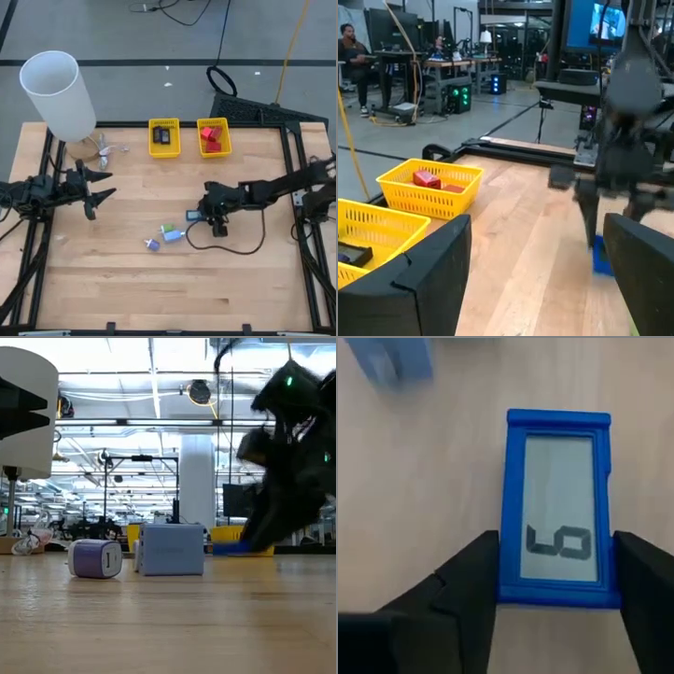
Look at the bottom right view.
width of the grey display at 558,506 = 2.1 cm.
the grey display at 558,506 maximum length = 4.4 cm.
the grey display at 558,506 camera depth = 10.2 cm.
